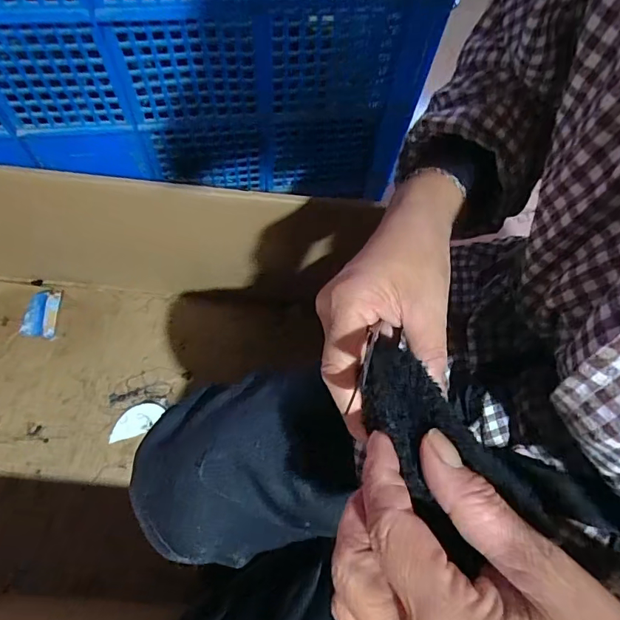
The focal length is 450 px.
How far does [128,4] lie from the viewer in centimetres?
43.4

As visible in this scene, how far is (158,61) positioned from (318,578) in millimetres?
518

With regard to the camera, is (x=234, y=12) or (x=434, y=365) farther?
(x=234, y=12)

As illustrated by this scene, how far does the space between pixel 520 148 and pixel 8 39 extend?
0.491 metres

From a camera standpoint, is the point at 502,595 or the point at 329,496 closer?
the point at 502,595

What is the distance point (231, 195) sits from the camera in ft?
1.743

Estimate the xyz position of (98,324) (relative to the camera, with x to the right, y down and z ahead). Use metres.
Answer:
(-0.359, 0.025, 0.774)

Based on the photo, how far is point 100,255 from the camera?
76.4 cm

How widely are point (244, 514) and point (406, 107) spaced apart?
1.739 ft

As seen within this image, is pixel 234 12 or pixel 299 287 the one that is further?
pixel 299 287

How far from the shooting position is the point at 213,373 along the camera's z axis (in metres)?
0.748

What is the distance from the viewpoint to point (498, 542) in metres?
0.161

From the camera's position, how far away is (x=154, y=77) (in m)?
0.513

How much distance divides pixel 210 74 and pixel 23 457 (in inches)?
23.46

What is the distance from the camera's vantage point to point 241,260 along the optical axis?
71.7 cm

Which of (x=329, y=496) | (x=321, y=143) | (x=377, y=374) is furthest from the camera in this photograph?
(x=321, y=143)

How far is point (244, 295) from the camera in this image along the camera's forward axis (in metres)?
0.756

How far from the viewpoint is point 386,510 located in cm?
16.5

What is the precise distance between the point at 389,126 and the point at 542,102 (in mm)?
367

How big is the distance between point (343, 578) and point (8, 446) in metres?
0.693

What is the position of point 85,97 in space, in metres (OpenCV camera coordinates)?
(-0.259, -0.246, 0.525)

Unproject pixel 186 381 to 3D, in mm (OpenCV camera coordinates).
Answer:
(-204, 119, 753)

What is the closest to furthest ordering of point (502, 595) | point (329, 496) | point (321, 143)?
point (502, 595) → point (329, 496) → point (321, 143)
